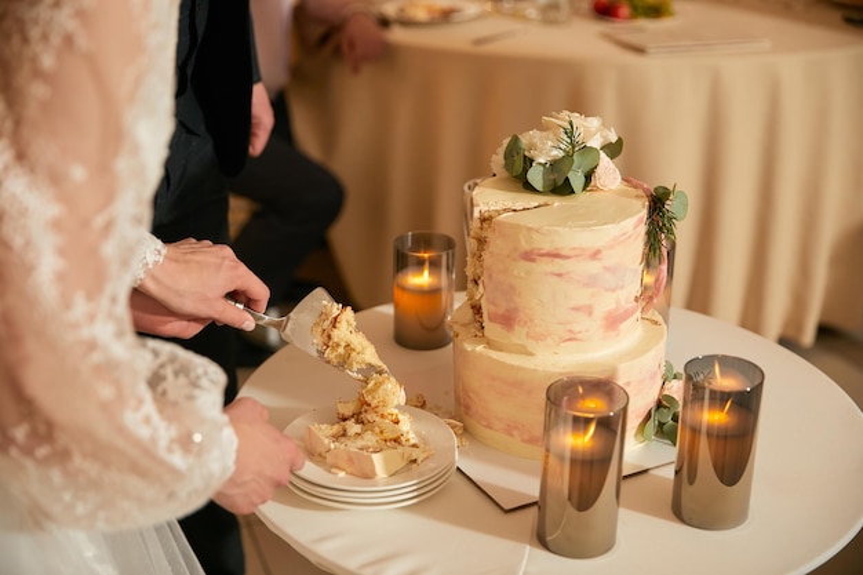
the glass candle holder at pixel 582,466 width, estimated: 0.07 m
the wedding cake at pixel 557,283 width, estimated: 0.19 m
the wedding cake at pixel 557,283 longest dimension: 0.33 m
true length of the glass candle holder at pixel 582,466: 0.16 m
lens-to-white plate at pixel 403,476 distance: 1.66 m
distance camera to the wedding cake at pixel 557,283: 1.64 m
